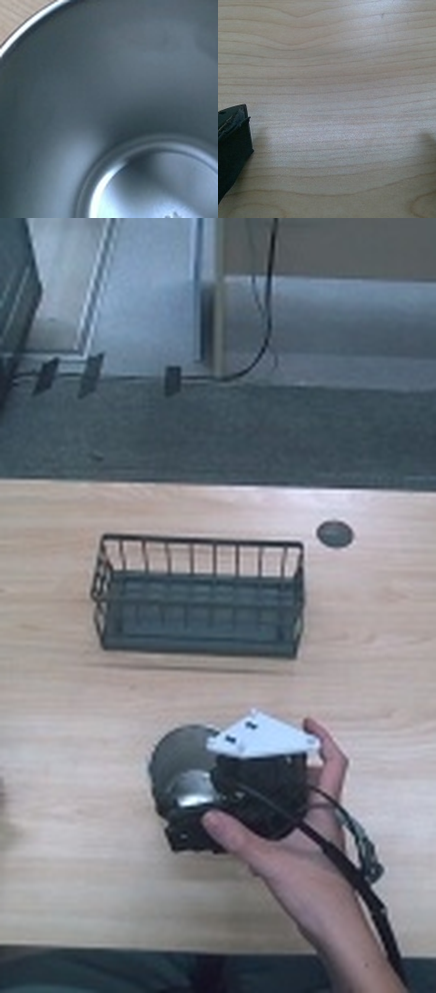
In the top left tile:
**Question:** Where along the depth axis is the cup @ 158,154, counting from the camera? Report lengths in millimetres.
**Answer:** 134 mm

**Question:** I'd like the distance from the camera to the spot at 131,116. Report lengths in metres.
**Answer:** 0.129 m

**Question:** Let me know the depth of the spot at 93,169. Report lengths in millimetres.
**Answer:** 131 mm

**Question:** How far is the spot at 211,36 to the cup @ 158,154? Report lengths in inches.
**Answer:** 1.8 in

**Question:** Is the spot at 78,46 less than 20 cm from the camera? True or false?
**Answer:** True

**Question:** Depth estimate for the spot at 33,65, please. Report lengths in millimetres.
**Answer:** 102 mm

